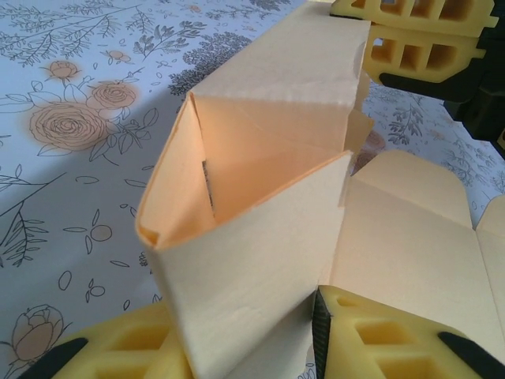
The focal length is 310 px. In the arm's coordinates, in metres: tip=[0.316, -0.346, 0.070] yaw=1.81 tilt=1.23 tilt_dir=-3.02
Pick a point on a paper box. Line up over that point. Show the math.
Paper box: at (216, 230)
Spot straight below the gripper: (261, 302)
Offset right in the image ≈ -0.023 m
Offset up in the image ≈ -0.011 m (as if seen from straight overhead; perspective puts the point's pixel above the landing spot)
Image right, in the arm's axes = (cos(yaw), sin(yaw)) = (cos(1.81), sin(1.81)) = (-0.237, 0.972)
Image up, in the arm's axes = (-sin(yaw), cos(yaw)) = (-0.972, -0.237)
Move = offset right × image right + offset up × image up = -0.023 × (-0.237, 0.972) + (-0.011) × (-0.972, -0.237) = (0.016, -0.020) m
Target = tip + move = (0.316, -0.346) + (0.016, -0.020) = (0.332, -0.366) m
Length of the move = √(0.016² + (-0.020)²) = 0.026 m
Lined up to begin with (within 0.02 m)? 0.026 ≥ 0.02, so no
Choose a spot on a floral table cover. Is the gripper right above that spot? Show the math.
Floral table cover: at (99, 73)
Spot straight below the gripper: (261, 302)
Offset right in the image ≈ -0.106 m
Offset up in the image ≈ 0.172 m
Image right, in the arm's axes = (cos(yaw), sin(yaw)) = (cos(1.81), sin(1.81)) = (-0.237, 0.972)
Image up, in the arm's axes = (-sin(yaw), cos(yaw)) = (-0.972, -0.237)
Move = offset right × image right + offset up × image up = -0.106 × (-0.237, 0.972) + 0.172 × (-0.972, -0.237) = (-0.142, -0.144) m
Target = tip + move = (0.316, -0.346) + (-0.142, -0.144) = (0.174, -0.490) m
Length of the move = √((-0.142)² + (-0.144)²) = 0.202 m
Lined up (within 0.02 m)? 0.202 ≥ 0.02, so no
